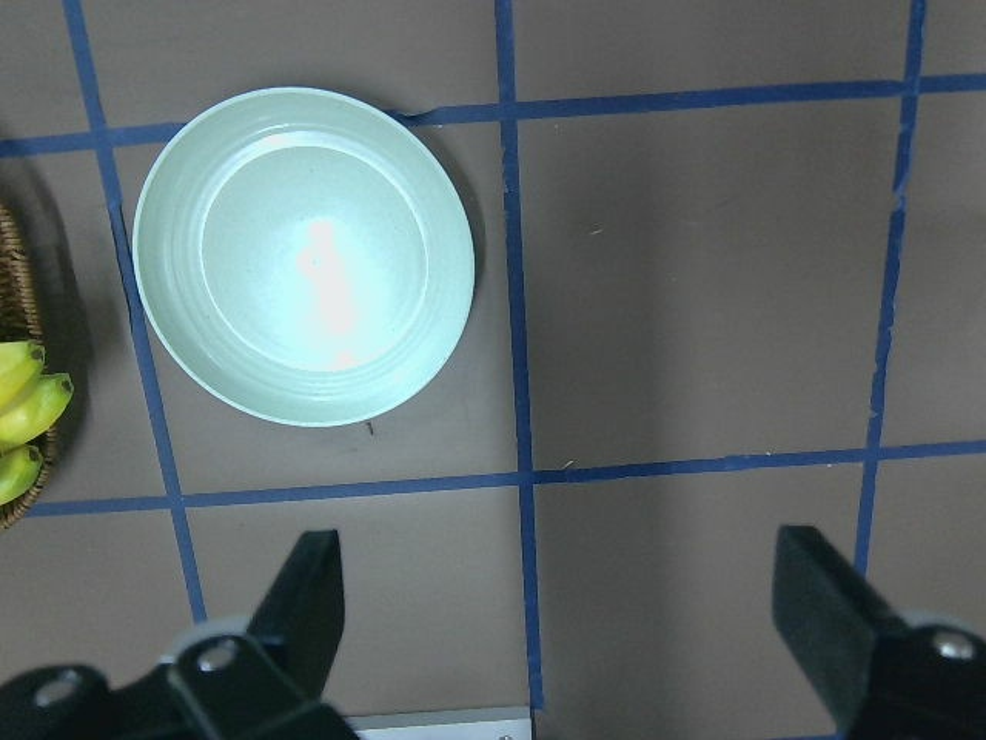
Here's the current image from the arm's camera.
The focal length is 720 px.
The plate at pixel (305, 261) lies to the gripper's left.
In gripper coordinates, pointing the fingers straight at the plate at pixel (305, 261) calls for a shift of 14cm to the left and 4cm up.
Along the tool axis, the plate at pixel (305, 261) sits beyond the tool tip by 29cm.
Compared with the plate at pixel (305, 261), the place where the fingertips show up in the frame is lower.
